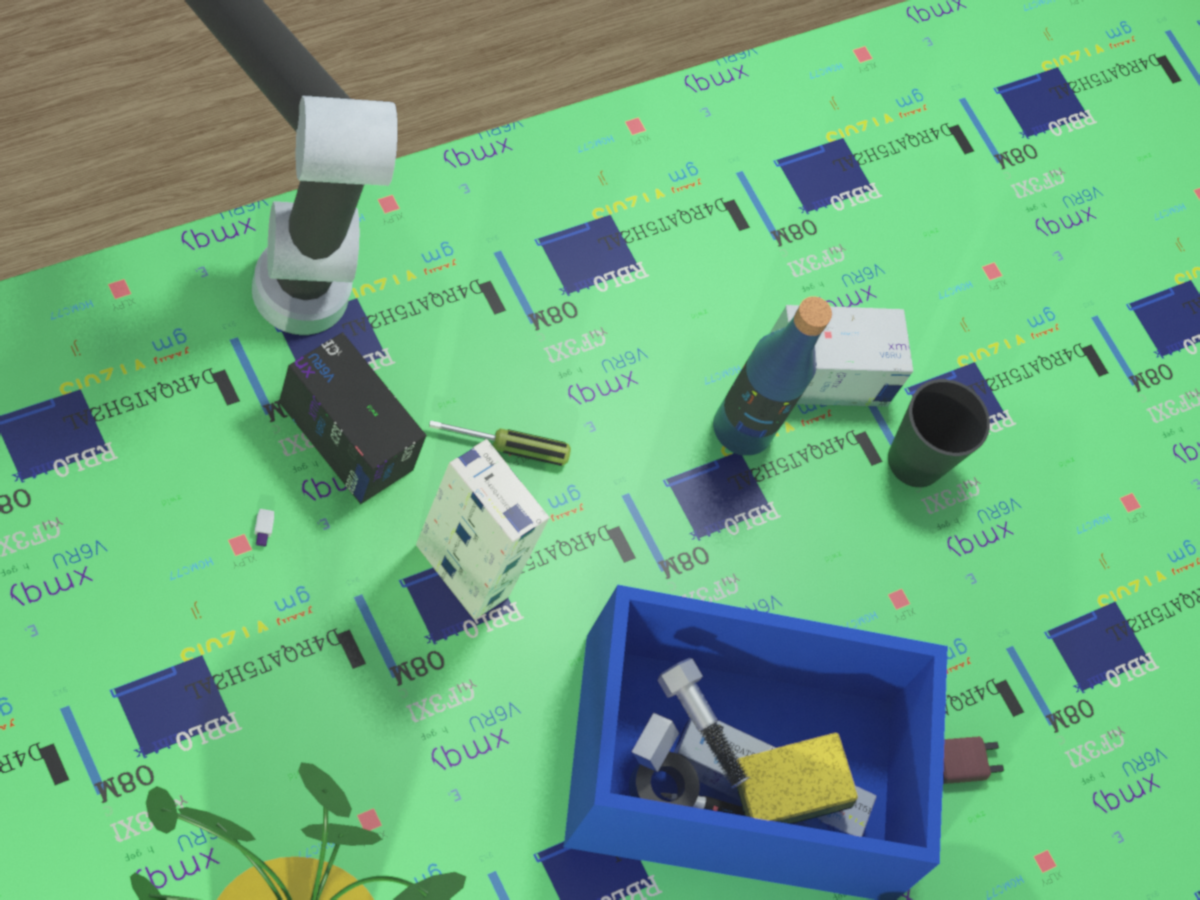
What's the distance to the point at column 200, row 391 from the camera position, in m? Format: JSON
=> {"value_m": 2.31}
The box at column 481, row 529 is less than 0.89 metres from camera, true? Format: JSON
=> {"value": false}
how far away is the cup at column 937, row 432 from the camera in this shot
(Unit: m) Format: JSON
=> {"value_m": 2.44}
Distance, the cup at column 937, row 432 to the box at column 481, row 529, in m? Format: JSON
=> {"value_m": 0.52}
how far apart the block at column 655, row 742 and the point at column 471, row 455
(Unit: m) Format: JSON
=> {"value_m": 0.29}
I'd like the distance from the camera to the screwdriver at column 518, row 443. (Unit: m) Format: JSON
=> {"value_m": 2.33}
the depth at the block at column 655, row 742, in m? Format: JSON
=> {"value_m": 2.17}
